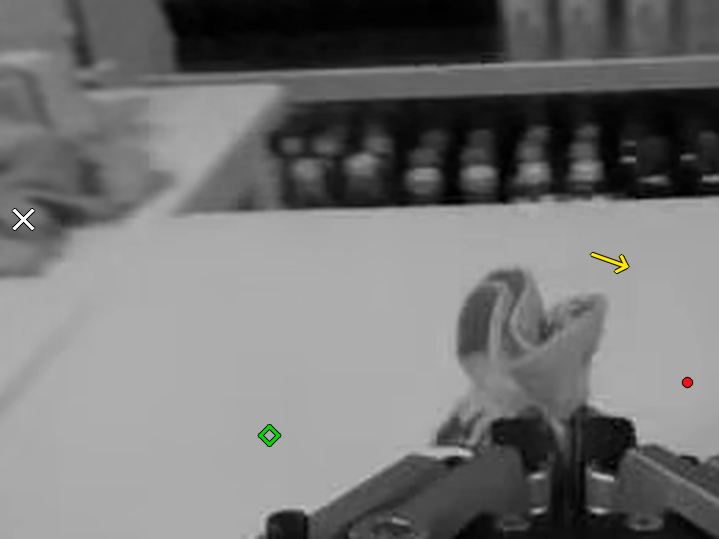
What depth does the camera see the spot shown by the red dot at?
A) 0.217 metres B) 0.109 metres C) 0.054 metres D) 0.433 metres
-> D) 0.433 metres
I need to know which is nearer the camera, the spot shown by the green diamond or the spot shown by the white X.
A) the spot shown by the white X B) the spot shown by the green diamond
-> B) the spot shown by the green diamond
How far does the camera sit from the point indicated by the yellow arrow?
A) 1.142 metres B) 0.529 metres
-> B) 0.529 metres
